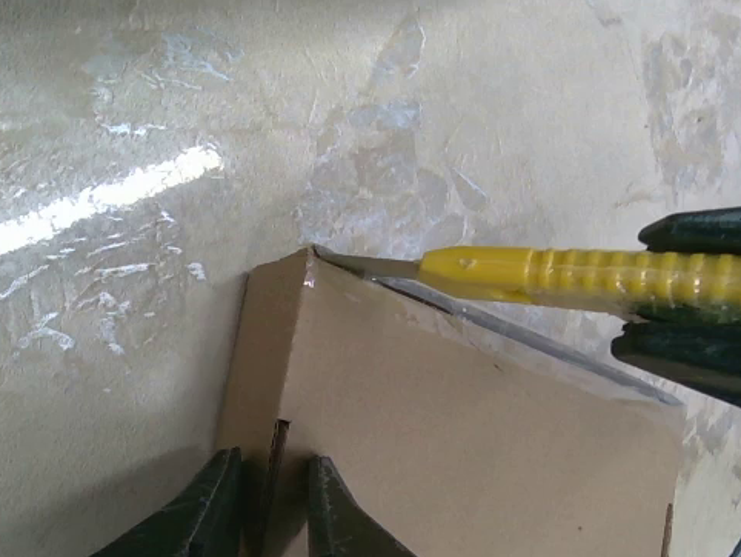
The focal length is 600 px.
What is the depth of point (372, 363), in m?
0.156
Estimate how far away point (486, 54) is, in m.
0.223
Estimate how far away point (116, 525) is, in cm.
15.4
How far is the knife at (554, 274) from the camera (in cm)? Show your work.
Real size ~ 1.1 cm
Endpoints: (553, 307), (555, 250)
Size in the image = sqrt((555 - 553)**2 + (307 - 250)**2) = 57 px
Depth = focal length * real size / size in the image = 600 * 1.1 / 57 = 11.6 cm
